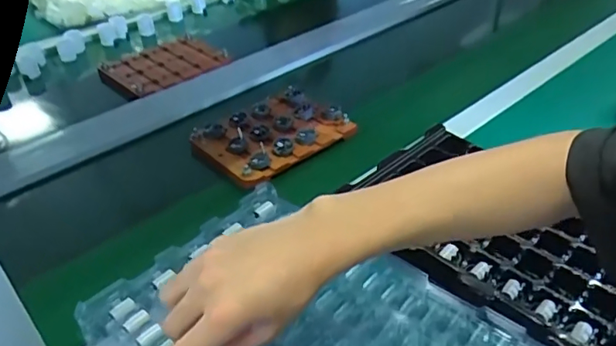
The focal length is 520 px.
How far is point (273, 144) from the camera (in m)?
0.72
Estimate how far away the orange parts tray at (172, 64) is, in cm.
94.5
